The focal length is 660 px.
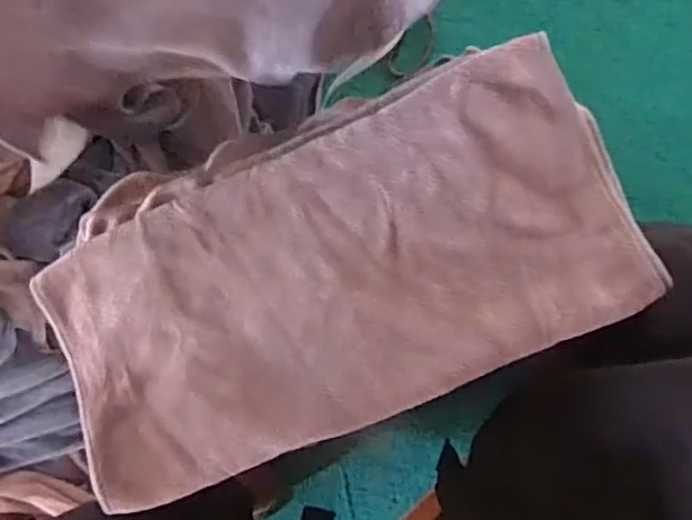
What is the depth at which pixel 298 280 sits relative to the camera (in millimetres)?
388

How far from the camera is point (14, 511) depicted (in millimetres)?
677

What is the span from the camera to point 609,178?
372 millimetres

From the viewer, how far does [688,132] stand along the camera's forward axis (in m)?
0.70

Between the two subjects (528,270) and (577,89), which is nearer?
(528,270)

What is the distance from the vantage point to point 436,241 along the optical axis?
15.00 inches

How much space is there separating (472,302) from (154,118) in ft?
1.37

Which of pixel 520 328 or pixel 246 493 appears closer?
pixel 520 328

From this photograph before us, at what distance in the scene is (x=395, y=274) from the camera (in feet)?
1.25

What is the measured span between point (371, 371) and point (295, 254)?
0.08m

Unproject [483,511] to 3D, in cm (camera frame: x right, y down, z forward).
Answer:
(9.8, 17.9, 46.4)

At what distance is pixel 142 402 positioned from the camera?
392 millimetres

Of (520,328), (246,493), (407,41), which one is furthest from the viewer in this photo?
(407,41)

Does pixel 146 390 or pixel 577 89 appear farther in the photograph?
pixel 577 89

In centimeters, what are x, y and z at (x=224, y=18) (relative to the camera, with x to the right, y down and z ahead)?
(-7.5, -14.8, 40.5)

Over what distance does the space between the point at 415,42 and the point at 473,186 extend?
0.41 m

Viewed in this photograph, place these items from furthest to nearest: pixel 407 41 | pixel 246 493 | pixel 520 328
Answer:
pixel 407 41, pixel 246 493, pixel 520 328

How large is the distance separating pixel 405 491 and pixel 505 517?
284 millimetres

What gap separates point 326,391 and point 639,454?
18.7 cm

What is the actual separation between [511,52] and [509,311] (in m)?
0.14

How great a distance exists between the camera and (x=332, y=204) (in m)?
0.39

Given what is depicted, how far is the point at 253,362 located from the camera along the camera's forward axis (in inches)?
15.18

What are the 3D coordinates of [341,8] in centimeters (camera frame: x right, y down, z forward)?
(-0.3, -16.7, 43.8)
